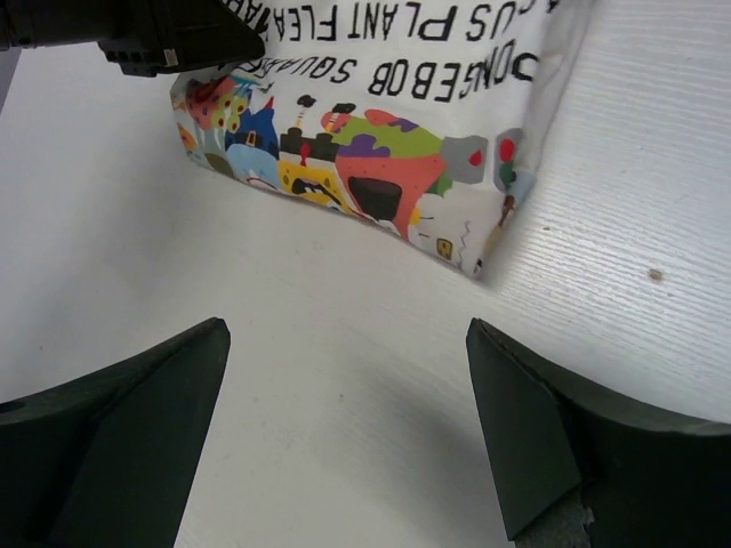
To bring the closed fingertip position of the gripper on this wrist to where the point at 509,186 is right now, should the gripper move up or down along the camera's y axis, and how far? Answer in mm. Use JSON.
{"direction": "up", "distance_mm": 64}

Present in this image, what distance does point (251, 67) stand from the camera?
0.313 meters

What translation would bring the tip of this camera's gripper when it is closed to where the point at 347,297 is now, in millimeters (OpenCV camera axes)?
(-5, -6, 138)

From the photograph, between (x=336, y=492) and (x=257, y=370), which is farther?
(x=257, y=370)

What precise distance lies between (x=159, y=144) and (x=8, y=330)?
11.15 inches

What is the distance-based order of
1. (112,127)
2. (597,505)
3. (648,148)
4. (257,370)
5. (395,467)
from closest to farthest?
1. (597,505)
2. (648,148)
3. (395,467)
4. (257,370)
5. (112,127)

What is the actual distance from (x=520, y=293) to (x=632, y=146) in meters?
0.092

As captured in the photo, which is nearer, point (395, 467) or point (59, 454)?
point (59, 454)

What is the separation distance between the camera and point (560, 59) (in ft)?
0.776

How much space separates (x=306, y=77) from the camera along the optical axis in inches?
11.24

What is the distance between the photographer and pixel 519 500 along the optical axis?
101 mm

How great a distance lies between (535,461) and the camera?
3.61 inches

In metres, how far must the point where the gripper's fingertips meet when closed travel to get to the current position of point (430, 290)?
0.122

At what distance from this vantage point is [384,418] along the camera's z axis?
267 mm

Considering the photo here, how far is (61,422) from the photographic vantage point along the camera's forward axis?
0.224 ft

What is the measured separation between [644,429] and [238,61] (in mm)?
337

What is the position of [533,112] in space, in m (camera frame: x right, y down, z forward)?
(0.087, -0.088, 0.231)

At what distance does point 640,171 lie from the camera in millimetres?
219

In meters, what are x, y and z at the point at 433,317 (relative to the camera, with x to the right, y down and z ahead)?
(0.039, 0.021, 0.260)

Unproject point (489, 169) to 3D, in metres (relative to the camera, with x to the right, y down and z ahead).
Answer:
(0.060, -0.054, 0.218)

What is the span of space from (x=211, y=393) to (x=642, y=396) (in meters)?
0.193

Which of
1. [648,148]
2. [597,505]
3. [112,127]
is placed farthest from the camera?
[112,127]

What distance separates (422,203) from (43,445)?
196 mm

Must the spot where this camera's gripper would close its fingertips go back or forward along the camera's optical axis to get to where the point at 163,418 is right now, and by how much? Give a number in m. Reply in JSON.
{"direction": "back", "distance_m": 0.047}

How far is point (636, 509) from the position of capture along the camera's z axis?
2.39 inches

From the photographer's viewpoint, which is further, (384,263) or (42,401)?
(384,263)

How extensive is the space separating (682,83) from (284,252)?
0.245 meters
